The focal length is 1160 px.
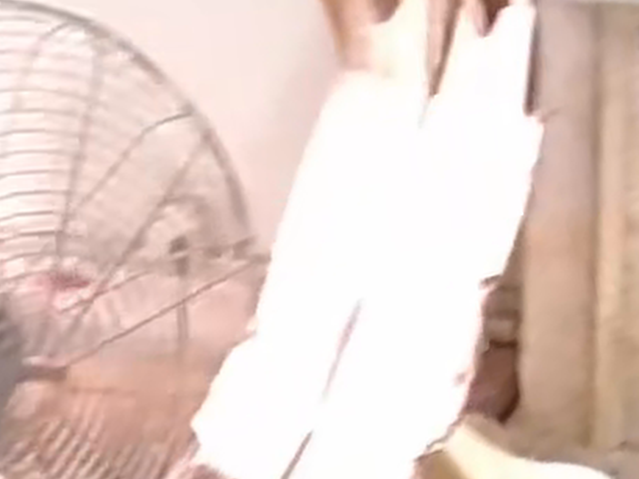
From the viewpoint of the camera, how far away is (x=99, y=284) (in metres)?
1.201

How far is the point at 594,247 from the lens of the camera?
3.825 ft

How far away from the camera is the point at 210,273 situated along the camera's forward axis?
1383mm

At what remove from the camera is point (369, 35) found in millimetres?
1379

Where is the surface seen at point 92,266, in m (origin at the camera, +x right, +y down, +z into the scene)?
(-0.217, 0.025, 1.183)

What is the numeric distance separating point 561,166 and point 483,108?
0.131 metres

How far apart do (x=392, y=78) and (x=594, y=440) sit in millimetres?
459

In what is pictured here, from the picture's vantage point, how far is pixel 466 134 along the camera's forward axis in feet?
3.579

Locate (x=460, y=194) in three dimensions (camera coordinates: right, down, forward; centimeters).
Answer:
(13.1, -4.2, 107.2)

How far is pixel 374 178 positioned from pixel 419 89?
107 mm

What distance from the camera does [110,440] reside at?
50.77 inches

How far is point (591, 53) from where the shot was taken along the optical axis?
3.562 feet

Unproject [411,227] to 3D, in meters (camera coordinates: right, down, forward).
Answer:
(0.092, -0.013, 1.152)

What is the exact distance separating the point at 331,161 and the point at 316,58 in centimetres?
68.6

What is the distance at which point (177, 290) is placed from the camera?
1.292 m

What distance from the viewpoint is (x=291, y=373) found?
4.314 feet
